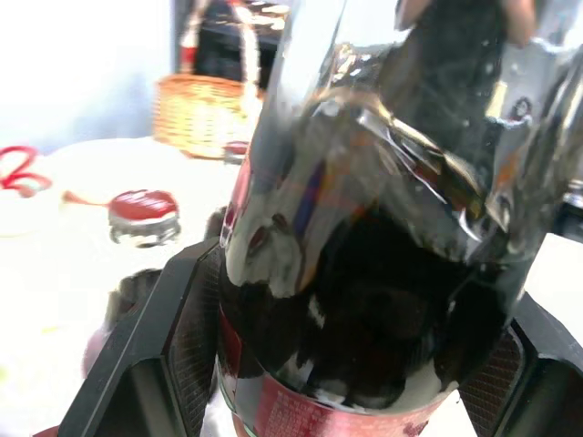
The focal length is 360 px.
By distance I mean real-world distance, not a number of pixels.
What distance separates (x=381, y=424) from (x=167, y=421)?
38mm

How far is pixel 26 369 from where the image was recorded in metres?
0.173

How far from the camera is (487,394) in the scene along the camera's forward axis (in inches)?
2.64

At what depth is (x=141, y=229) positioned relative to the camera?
0.478 feet

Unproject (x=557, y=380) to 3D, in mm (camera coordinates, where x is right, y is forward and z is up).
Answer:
(43, 58, -26)

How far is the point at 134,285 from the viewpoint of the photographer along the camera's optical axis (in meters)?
0.161

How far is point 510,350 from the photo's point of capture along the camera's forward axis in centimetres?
6.3

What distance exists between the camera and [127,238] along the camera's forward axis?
0.491 feet

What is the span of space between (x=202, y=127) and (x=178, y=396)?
56.7 cm

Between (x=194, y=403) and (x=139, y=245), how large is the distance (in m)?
0.095

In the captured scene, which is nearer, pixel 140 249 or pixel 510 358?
pixel 510 358

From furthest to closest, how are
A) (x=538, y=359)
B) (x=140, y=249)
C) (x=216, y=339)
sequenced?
(x=140, y=249) → (x=216, y=339) → (x=538, y=359)

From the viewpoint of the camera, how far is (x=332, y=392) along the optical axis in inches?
2.36

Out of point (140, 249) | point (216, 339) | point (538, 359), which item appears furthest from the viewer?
point (140, 249)

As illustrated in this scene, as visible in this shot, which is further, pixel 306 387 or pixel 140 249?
pixel 140 249

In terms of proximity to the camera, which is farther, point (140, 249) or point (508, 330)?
point (140, 249)

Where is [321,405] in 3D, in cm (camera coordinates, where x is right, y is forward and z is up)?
(0.5, 6.1, -3.2)

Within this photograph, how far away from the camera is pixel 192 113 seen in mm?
581

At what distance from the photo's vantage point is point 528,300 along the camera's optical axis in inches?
2.70

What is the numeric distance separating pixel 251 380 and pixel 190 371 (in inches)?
0.45

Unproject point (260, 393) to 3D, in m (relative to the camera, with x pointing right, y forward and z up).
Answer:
(-0.006, 0.067, -0.033)
